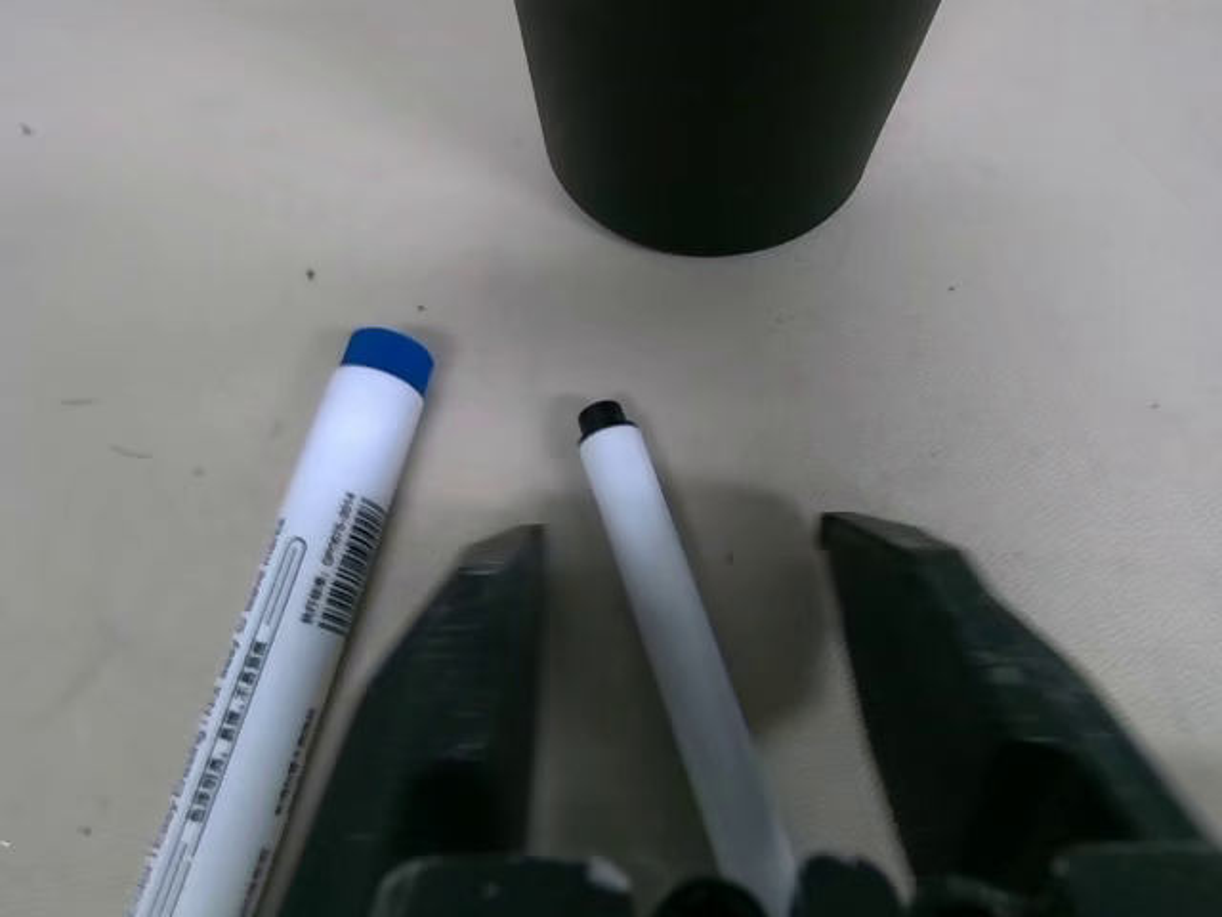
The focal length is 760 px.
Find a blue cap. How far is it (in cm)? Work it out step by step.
Pixel: (390, 358)
Edge pixels: (350, 340), (430, 371)
Apparent size = √((430 - 350)² + (371 - 340)²) = 86 px
Physical size ≈ 1.3 cm
Depth = focal length × physical size / apparent size = 760 × 1.3 / 86 = 11.5 cm
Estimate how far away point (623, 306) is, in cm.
13.1
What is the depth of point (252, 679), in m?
0.095
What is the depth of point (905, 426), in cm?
12.1
